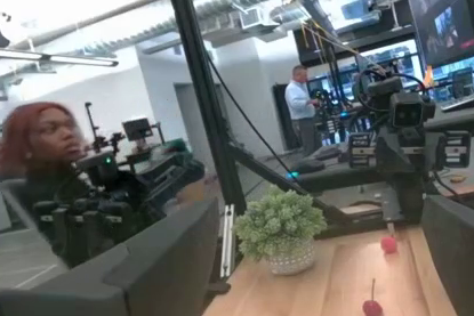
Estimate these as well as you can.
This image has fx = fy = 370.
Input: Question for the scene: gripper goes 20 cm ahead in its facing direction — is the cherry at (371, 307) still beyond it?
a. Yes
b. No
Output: a.
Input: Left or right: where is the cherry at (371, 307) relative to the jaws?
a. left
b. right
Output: b.
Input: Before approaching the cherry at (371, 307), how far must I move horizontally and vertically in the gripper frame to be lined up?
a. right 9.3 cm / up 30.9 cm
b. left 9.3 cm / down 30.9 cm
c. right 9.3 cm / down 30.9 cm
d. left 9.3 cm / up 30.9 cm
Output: c.
